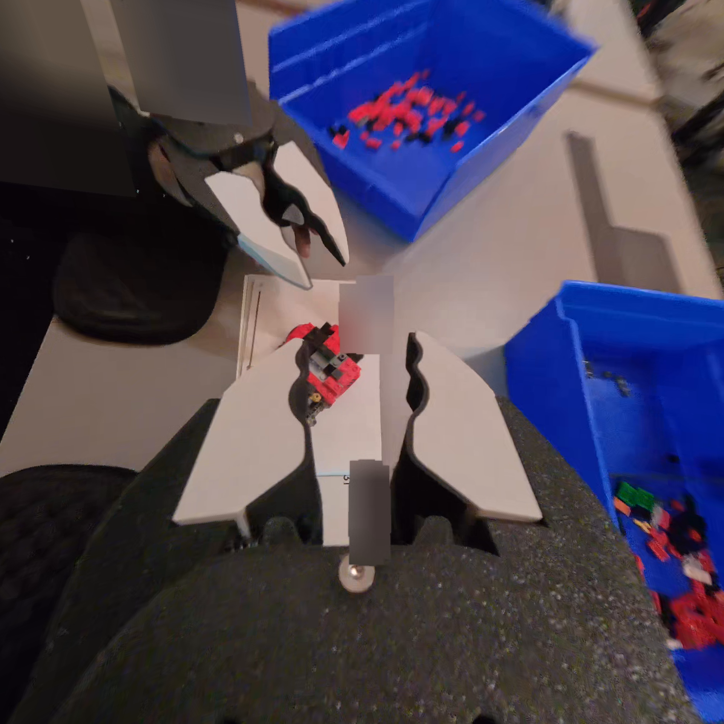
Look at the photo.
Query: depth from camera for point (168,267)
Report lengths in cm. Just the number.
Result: 27.2
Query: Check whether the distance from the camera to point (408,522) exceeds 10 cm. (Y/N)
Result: Y
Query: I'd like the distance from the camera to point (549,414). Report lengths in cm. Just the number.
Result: 24.3
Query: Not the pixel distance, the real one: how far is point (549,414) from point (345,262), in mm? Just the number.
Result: 201
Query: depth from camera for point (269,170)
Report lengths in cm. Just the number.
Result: 22.0
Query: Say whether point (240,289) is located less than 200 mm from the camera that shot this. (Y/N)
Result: N
